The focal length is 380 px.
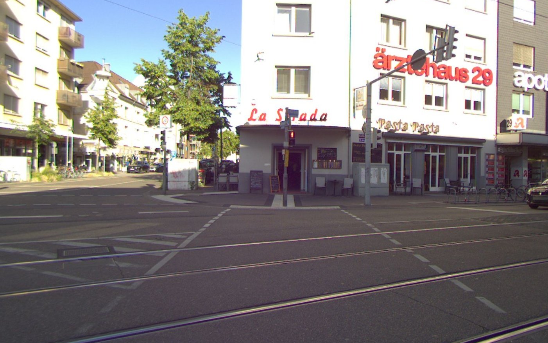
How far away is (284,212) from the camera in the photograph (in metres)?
12.1

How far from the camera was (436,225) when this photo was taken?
978 centimetres

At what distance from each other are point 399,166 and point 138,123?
51.4m

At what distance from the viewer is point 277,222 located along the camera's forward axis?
957cm

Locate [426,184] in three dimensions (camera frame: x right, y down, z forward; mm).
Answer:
(9145, 736, 23036)

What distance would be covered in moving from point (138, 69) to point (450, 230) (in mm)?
19930

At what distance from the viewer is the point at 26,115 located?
112 ft

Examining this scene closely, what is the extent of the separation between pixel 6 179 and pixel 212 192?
15.7 metres

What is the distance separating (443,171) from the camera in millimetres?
22925

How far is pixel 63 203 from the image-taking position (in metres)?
12.8

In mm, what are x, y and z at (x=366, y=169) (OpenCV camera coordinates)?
(3910, -90, 16137)

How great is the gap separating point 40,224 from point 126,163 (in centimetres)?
4615

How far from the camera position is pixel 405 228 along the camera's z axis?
351 inches

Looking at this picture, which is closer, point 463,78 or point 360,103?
point 360,103

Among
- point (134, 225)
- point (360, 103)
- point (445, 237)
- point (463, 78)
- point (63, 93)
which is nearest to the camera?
point (445, 237)

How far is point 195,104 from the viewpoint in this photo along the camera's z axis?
896 inches

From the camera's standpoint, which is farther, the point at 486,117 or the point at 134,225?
the point at 486,117

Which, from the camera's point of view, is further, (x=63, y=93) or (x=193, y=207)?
(x=63, y=93)

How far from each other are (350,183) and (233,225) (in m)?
12.0

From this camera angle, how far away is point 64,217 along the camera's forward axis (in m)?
9.94

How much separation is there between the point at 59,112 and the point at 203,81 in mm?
23352

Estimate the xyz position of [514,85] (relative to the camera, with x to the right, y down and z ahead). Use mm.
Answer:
(15989, -5488, 25178)

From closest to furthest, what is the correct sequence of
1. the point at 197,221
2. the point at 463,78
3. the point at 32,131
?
the point at 197,221
the point at 463,78
the point at 32,131
